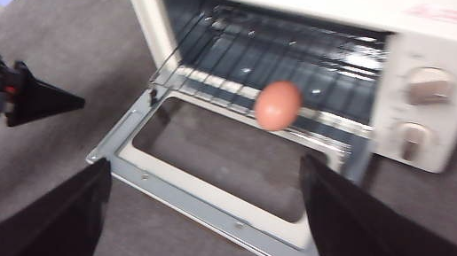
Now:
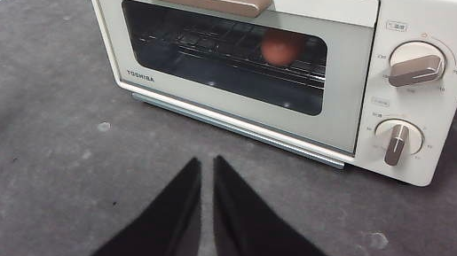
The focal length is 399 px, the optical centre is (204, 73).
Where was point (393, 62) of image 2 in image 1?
[409, 81]
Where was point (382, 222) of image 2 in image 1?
[397, 201]
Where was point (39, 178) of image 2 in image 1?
hidden
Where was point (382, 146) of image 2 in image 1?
[399, 142]
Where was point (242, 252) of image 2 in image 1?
on the gripper
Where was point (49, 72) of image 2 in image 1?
[97, 58]
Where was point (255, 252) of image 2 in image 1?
on the gripper
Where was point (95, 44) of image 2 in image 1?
[135, 28]
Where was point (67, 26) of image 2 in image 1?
[107, 8]
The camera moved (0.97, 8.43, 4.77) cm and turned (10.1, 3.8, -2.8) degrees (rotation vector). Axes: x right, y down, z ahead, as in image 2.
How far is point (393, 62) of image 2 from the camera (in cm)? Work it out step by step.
Same point in image 1: (409, 81)
Lens distortion: small
Corrected for the turn = (409, 81) rotated by (-10.1, -3.8, 2.8) degrees = (378, 160)
Disparity in y = 160 - 62 = 98 px
Pixels from centre = 160 - 73 = 87 px
Depth = (focal length * move down - pixels from centre * move ahead) / disparity = (399 * 8.43 - 87 * 4.77) / 98 = (3363.57 - 414.99) / 98 = 2948.58 / 98 = 30.1 cm
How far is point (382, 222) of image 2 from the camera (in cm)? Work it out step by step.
Same point in image 1: (397, 201)
Lens distortion: small
Corrected for the turn = (397, 201) rotated by (-10.1, -3.8, 2.8) degrees = (370, 288)
Disparity in y = 288 - 222 = 66 px
Pixels from centre = 288 - 73 = 215 px
Depth = (focal length * move down - pixels from centre * move ahead) / disparity = (399 * 8.43 - 215 * 4.77) / 66 = (3363.57 - 1025.55) / 66 = 2338.02 / 66 = 35.4 cm
